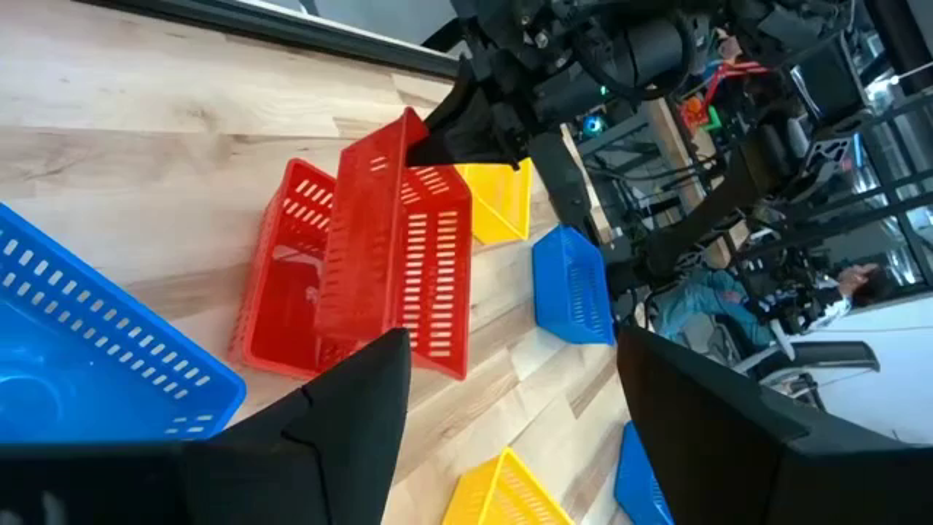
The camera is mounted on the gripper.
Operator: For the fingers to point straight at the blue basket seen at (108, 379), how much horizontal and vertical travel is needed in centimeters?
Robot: 21 to the left; 9 down
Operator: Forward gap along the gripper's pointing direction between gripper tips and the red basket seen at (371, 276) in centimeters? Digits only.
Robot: 14
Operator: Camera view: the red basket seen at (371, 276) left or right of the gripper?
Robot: left
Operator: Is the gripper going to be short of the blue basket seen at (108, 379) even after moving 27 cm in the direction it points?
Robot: no
